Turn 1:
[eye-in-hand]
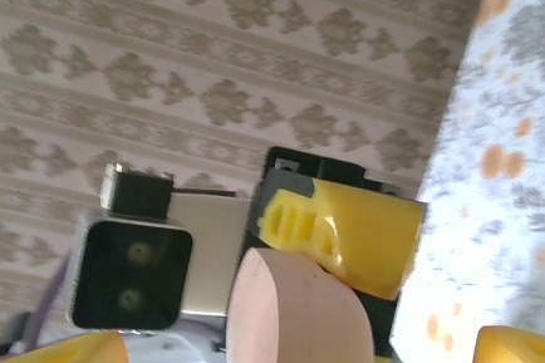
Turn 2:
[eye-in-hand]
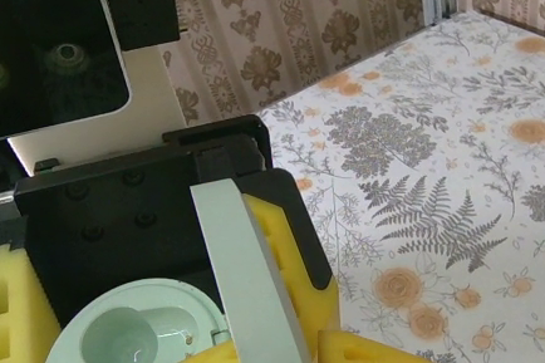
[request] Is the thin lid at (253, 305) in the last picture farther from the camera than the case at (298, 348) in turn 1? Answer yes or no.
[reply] No.
